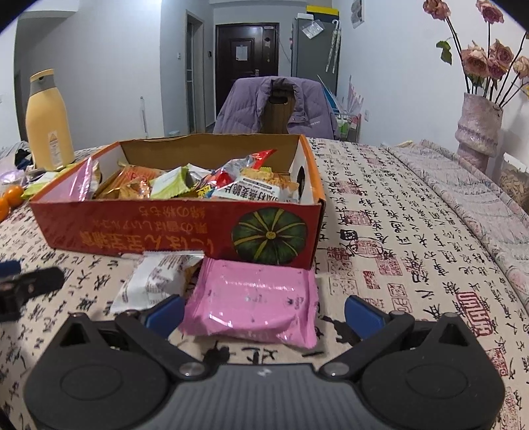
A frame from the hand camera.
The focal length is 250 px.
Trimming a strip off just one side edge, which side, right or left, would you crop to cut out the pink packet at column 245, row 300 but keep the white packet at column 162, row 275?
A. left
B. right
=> B
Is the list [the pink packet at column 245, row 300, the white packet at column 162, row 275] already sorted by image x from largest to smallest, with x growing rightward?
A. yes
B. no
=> A
